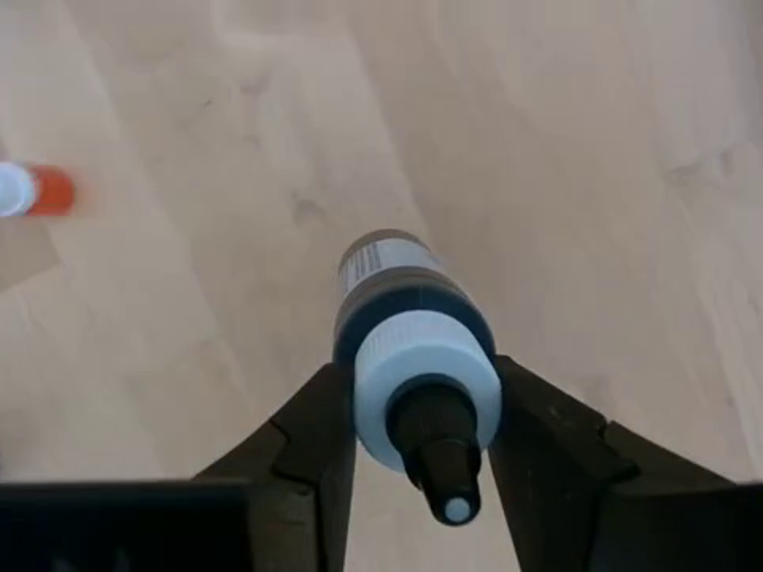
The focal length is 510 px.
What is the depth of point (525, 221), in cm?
21.5
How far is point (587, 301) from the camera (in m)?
0.22
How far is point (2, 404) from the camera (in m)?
0.22
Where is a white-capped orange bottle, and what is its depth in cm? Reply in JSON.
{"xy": [2, 189], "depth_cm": 16.6}
